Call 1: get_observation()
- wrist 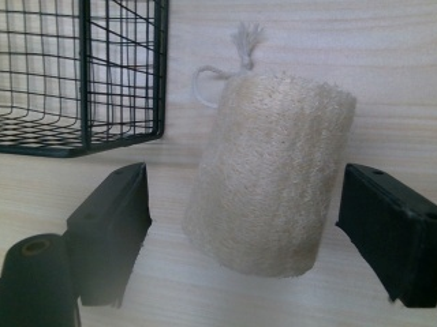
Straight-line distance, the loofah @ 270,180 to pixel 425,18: 4.6 inches.
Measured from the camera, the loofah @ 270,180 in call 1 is 4.4 inches away.
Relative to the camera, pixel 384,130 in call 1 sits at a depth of 6.1 inches.
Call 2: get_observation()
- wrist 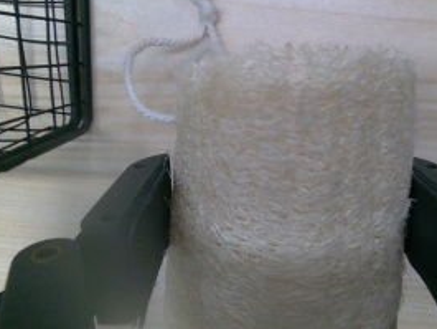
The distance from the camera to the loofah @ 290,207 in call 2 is 2.7 inches.
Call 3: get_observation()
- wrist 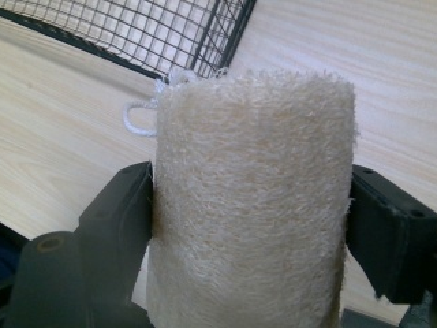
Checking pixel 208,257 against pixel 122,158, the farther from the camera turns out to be pixel 122,158.
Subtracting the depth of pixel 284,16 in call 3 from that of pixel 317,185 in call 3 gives -6.5 inches.
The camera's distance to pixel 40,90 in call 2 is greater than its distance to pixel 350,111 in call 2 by 2.6 inches.
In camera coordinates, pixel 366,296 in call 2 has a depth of 2.9 inches.
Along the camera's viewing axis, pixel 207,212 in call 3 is 2.9 inches out.
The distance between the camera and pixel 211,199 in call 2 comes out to 3.0 inches.
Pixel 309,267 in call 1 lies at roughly 4.9 inches from the camera.
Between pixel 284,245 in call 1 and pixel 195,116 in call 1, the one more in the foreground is pixel 284,245 in call 1.
